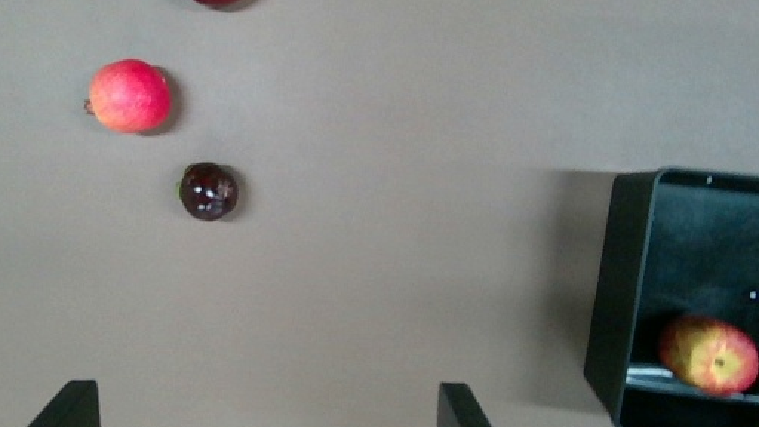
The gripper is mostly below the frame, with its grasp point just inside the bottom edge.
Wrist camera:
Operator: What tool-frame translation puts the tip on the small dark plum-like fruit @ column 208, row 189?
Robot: left 8.6 centimeters, up 3.2 centimeters and forward 41.6 centimeters
